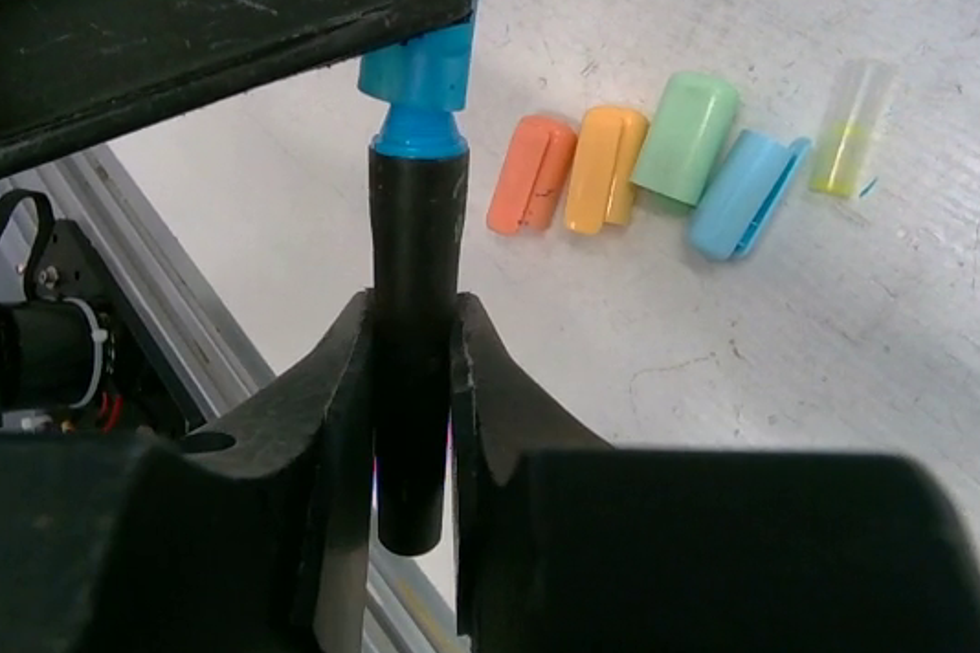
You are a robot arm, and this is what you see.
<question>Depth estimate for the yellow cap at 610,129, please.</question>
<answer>Its depth is about 242 mm.</answer>
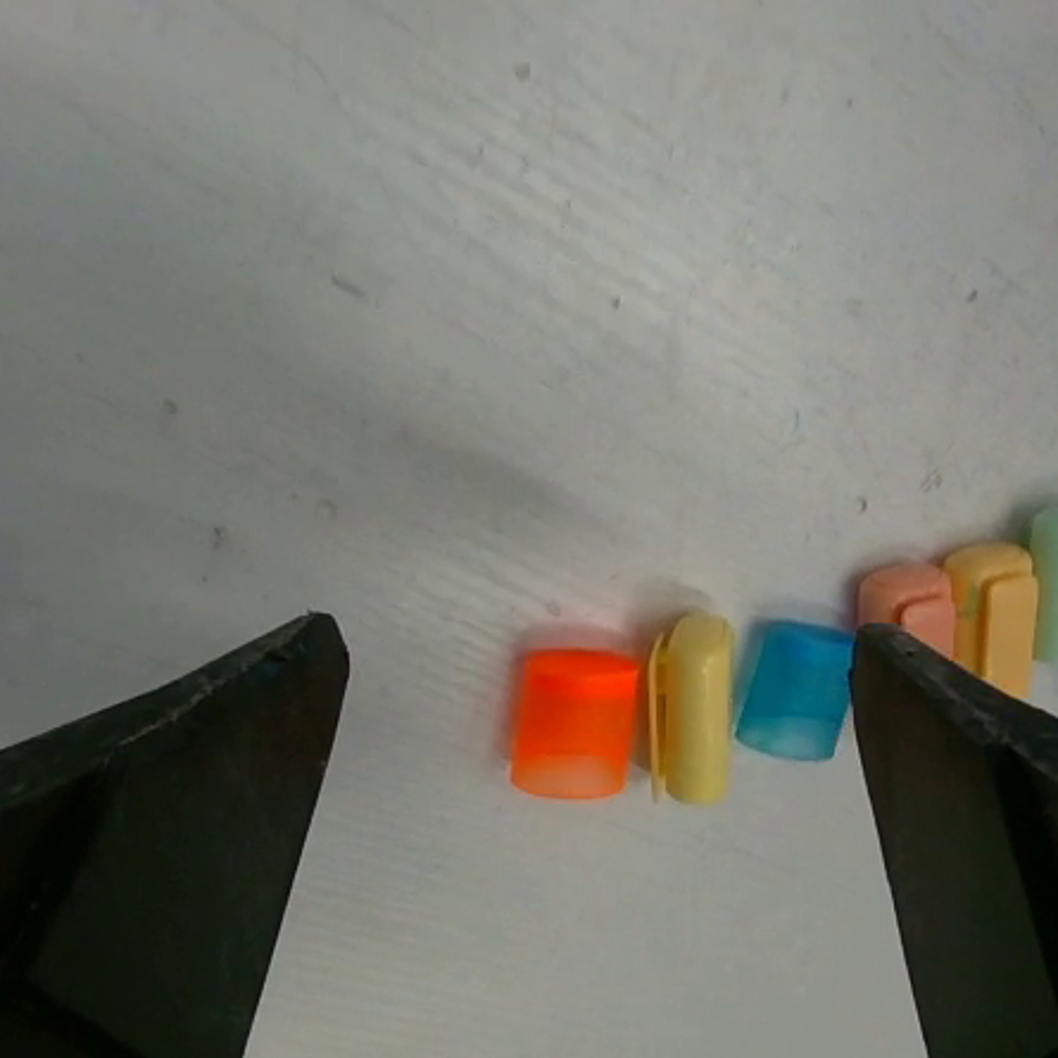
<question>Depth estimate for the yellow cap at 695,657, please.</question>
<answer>Its depth is about 206 mm.</answer>
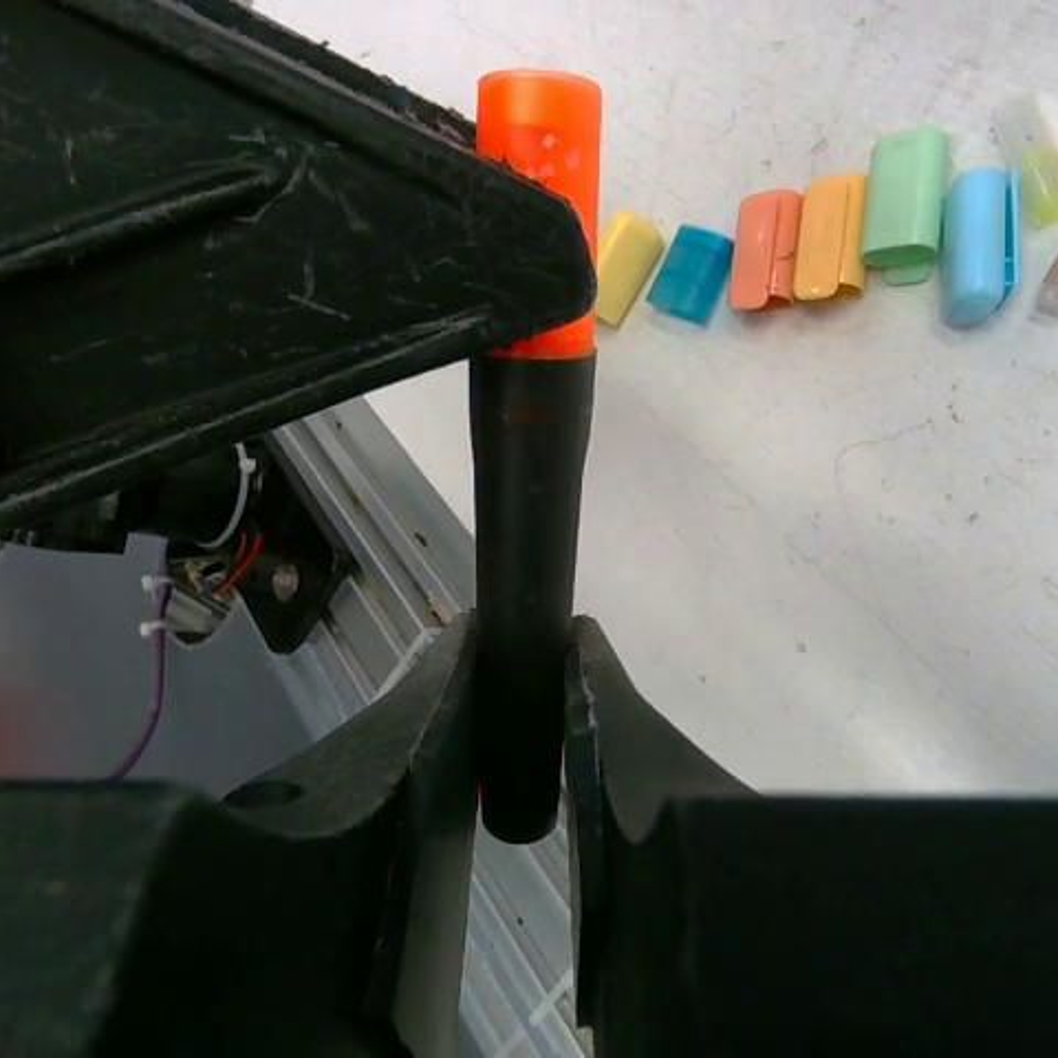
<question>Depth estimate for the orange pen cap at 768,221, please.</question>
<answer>Its depth is about 292 mm.</answer>
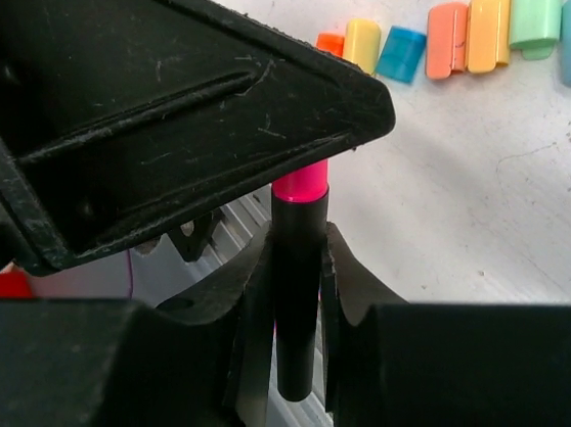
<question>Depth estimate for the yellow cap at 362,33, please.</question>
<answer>Its depth is about 260 mm.</answer>
